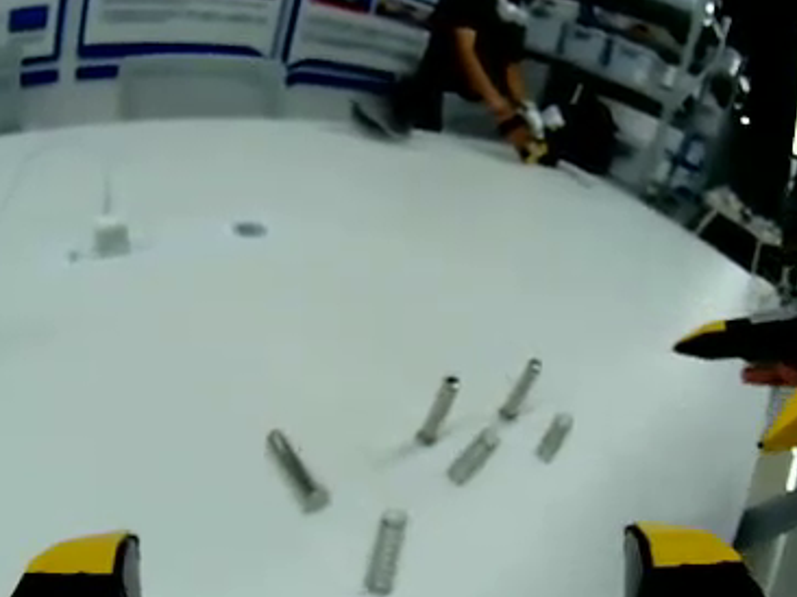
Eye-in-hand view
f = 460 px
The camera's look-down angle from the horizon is 30 deg.
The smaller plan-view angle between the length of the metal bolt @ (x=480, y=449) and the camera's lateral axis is 50 deg.
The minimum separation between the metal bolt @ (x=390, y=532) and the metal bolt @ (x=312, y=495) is 35 mm.
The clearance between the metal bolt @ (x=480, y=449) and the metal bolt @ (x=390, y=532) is 53 mm.
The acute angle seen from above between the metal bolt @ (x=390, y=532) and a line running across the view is 81 deg.
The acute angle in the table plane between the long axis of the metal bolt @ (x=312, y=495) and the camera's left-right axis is 49 deg.
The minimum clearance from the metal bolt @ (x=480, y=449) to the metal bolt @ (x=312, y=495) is 93 mm.
